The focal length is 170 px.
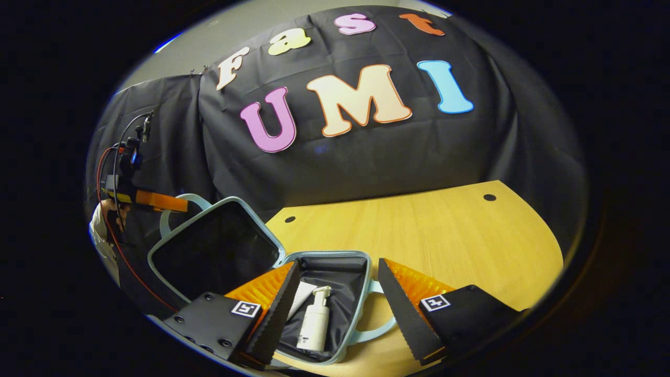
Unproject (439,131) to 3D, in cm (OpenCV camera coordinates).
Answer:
(41.9, -28.0, 53.1)

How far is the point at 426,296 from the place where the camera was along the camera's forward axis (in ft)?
0.24

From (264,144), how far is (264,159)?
89mm

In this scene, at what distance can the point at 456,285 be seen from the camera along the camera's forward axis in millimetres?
236

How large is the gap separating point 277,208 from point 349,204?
1.392 feet

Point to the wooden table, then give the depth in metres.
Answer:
(445,235), 0.396 metres

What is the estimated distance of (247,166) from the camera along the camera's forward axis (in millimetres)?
812

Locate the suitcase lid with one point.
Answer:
[214,254]

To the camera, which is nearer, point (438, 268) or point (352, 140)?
point (438, 268)

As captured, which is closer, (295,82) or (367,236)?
(367,236)

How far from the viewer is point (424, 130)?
54.9cm

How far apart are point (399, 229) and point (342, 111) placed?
1.793ft

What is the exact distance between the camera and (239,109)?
0.68 metres

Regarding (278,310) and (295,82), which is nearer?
(278,310)

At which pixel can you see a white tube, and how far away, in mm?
(302, 296), 310 mm

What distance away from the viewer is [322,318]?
0.23 meters

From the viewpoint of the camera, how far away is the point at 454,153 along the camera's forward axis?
1.795 ft

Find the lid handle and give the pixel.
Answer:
(165, 223)

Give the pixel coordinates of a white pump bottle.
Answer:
(314, 322)

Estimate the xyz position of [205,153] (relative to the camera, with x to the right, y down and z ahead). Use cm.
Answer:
(-82.6, -28.7, 78.6)

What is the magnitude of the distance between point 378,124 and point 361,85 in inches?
8.04

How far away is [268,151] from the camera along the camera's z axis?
0.74m
